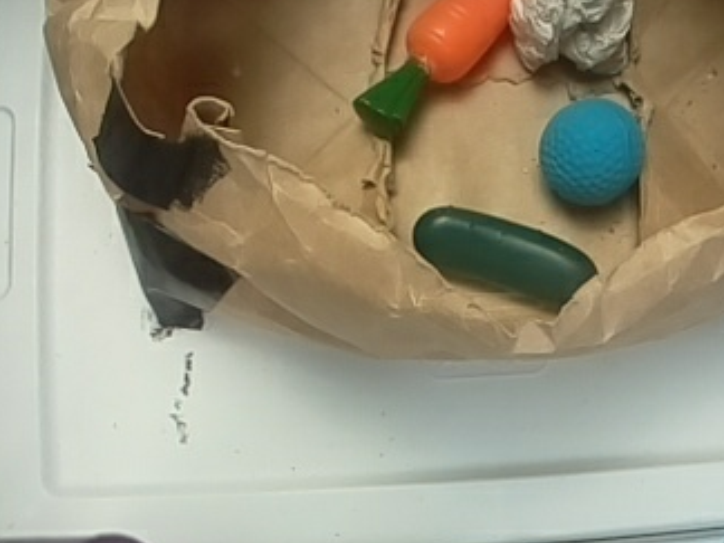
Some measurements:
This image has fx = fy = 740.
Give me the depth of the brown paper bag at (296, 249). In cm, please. ~17.7 cm
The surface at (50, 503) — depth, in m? ~0.296 m
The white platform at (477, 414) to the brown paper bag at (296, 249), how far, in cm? ~13.5 cm
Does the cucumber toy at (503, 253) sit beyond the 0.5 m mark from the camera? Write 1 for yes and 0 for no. 0
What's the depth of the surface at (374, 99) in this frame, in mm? ~286 mm
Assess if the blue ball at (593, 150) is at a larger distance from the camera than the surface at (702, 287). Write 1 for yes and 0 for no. 1
